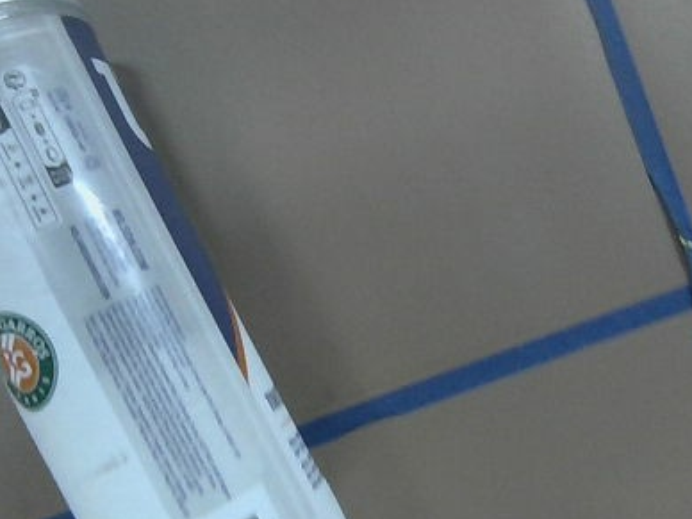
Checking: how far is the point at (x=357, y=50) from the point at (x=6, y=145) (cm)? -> Approx. 13.7 centimeters.
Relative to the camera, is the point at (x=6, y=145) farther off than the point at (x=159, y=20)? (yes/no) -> No.
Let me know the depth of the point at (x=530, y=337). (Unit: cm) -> Approx. 31.1 centimeters.
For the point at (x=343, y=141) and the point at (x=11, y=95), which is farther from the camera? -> The point at (x=343, y=141).
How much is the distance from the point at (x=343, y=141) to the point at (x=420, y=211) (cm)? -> Approx. 3.8 centimeters.
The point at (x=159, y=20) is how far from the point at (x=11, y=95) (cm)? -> Approx. 9.1 centimeters.
